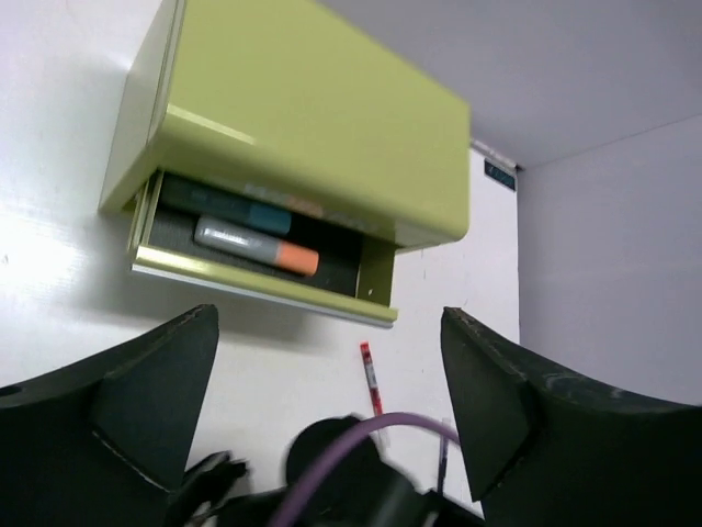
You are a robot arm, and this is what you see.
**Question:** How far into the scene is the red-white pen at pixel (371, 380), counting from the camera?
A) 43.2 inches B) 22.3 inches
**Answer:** B

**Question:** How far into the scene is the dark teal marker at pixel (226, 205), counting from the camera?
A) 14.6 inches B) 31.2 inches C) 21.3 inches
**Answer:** A

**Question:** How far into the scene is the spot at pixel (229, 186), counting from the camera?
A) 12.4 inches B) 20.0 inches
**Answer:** A

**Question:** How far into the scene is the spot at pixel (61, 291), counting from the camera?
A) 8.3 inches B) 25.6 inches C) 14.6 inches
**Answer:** C

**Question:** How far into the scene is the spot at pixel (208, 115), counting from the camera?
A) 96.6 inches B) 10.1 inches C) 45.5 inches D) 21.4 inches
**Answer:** B

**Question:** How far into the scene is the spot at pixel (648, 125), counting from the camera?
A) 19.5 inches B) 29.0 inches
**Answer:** B

